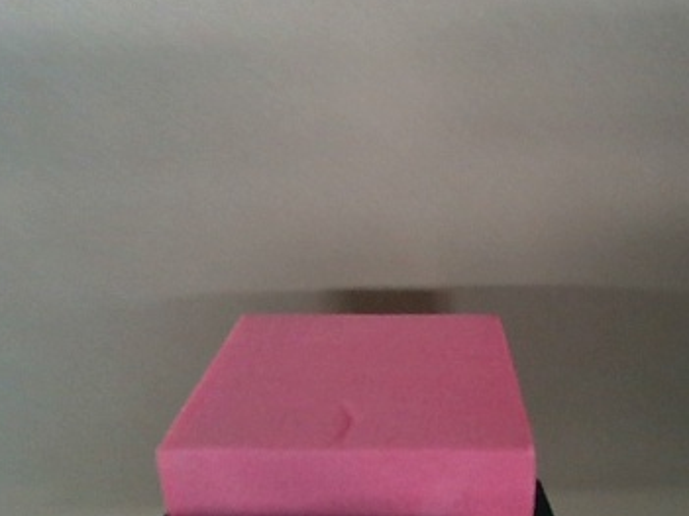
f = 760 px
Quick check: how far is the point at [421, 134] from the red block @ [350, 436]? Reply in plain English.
About 0.089m apart.
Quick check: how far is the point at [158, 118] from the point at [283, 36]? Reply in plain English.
About 0.037m apart.
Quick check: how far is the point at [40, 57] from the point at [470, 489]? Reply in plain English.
About 0.143m apart.
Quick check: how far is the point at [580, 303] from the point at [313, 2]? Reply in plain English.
About 0.101m apart.
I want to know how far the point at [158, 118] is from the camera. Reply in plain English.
Looks like 0.189m.
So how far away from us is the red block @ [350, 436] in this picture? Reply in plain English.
The depth is 0.120m.
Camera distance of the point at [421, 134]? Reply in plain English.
About 0.184m from the camera.
